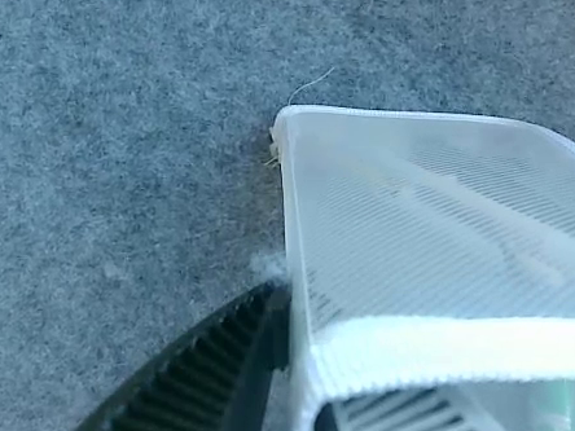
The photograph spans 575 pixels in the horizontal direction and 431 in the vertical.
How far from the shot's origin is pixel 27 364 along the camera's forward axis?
27.2cm

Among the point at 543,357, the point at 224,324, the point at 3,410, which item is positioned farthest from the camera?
the point at 3,410

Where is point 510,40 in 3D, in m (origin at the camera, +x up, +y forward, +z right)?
(0.090, 0.299, 0.115)

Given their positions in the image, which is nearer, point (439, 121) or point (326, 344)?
point (326, 344)

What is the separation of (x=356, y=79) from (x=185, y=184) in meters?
0.10

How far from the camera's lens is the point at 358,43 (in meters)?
0.30

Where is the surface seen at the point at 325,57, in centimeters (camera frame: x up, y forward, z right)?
(8.0, 29.6, 1.9)

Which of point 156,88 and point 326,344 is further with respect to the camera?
point 156,88

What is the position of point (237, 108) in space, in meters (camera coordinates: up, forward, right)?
(0.053, 0.291, -0.025)

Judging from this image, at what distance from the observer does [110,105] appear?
0.29 m

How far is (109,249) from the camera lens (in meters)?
0.28

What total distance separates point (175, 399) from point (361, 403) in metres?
0.03

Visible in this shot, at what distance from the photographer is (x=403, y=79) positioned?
294mm

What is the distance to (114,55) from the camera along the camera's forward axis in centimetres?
29.6

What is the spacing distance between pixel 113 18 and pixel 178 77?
45mm

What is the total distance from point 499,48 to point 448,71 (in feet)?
0.10

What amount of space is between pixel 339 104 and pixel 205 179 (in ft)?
0.25

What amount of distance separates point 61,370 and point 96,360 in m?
0.02

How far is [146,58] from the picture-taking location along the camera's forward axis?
29.5 centimetres

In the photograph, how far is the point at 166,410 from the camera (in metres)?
0.09

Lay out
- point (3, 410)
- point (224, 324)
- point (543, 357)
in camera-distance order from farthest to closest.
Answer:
point (3, 410) > point (224, 324) > point (543, 357)

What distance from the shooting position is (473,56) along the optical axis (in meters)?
0.30

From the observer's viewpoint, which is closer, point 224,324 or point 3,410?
point 224,324
